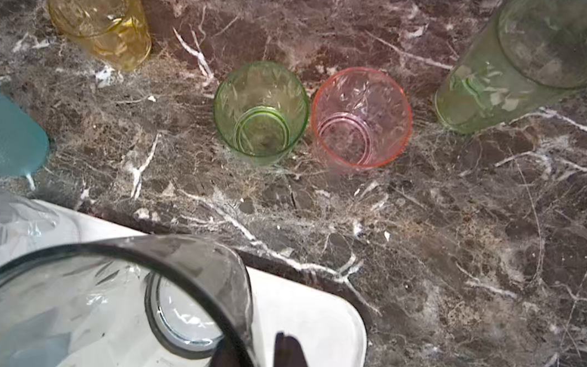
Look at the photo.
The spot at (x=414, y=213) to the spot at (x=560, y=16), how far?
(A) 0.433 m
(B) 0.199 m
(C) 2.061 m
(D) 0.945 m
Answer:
(B) 0.199 m
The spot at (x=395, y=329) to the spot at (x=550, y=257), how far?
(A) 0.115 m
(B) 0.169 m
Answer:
(B) 0.169 m
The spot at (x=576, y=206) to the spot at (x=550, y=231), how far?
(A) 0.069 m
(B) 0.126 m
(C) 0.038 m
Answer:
(C) 0.038 m
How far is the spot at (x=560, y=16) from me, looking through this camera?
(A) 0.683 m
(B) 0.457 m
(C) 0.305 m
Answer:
(C) 0.305 m
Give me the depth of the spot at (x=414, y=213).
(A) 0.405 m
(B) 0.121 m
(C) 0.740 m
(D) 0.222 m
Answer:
(A) 0.405 m
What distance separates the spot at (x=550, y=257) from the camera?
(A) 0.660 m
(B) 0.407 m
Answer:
(B) 0.407 m
